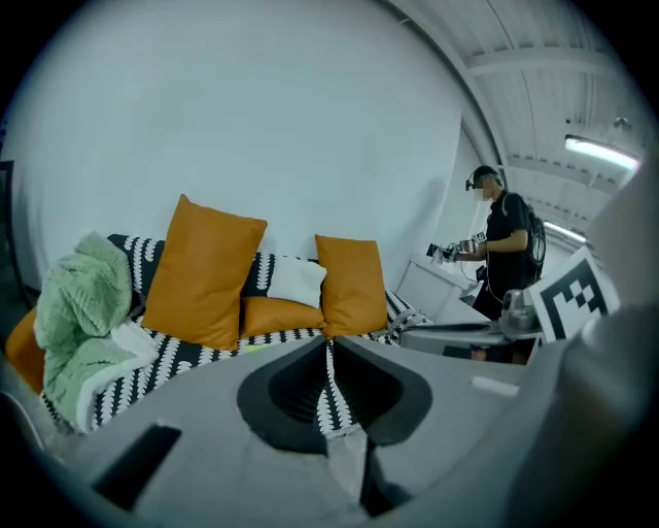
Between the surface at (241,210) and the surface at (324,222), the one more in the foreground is the surface at (241,210).
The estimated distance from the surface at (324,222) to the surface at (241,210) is 41 centimeters.
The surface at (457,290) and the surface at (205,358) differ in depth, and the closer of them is the surface at (205,358).
